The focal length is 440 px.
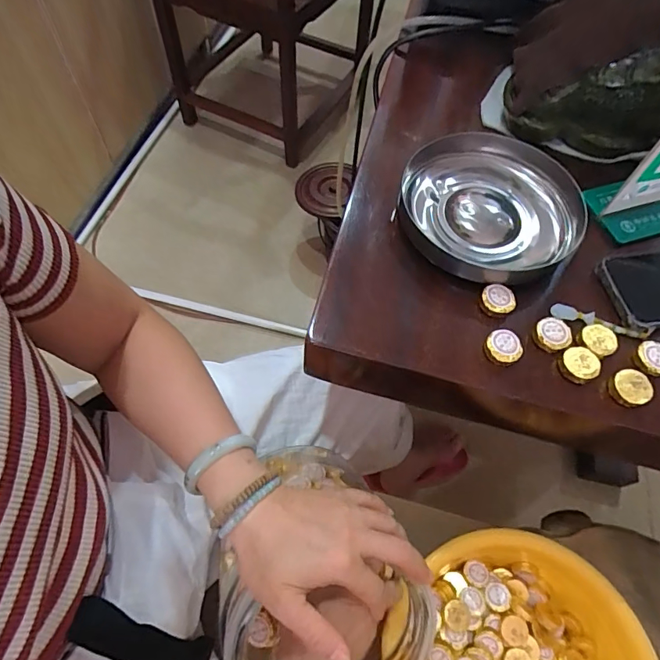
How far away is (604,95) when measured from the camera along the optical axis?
47.7 cm

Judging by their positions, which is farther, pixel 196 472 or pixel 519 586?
pixel 519 586

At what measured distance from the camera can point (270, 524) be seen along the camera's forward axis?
333 millimetres

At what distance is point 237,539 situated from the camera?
1.070 feet

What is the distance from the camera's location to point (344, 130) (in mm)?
1386

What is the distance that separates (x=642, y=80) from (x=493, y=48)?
25.2cm

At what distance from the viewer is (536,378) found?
39.0cm

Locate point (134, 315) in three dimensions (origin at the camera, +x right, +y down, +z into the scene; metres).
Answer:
(-0.167, -0.012, 0.379)

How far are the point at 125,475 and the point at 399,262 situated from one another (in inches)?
13.18

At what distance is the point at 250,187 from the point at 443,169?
101.8 cm

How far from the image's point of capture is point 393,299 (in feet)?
1.377

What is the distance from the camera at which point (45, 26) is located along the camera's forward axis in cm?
95.5

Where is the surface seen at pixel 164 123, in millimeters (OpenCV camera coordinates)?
(-521, -651, 1399)

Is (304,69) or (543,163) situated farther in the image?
(304,69)

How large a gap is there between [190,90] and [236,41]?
9.73 inches

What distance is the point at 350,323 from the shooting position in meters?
0.404

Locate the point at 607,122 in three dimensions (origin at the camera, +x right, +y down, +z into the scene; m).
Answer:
(0.312, -0.234, 0.502)

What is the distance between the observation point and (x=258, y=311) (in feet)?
3.966

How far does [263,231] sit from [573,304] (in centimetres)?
108.6

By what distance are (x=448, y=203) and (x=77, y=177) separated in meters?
1.050

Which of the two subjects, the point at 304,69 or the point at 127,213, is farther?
the point at 304,69

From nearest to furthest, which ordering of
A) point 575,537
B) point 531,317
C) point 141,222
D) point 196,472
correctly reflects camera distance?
1. point 196,472
2. point 531,317
3. point 575,537
4. point 141,222

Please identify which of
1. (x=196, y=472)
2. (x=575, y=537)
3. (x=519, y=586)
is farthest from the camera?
(x=575, y=537)
